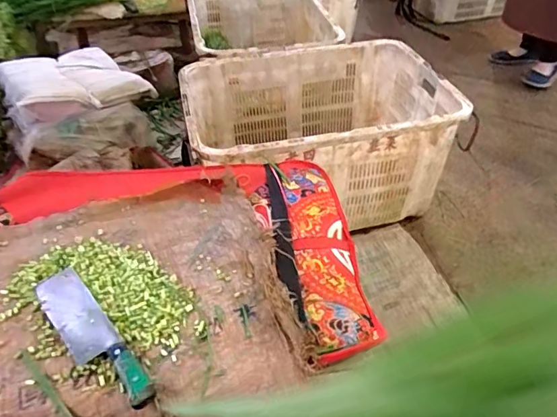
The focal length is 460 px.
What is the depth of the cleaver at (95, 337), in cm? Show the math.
Edge pixels: (49, 277), (141, 408)
Real span ≈ 22.1 cm
Apparent span = √((141 − 49)² + (408 − 277)²) = 160 px
Depth = focal length × real span ÷ apparent span = 460 × 22.1 ÷ 160 = 63.5 cm
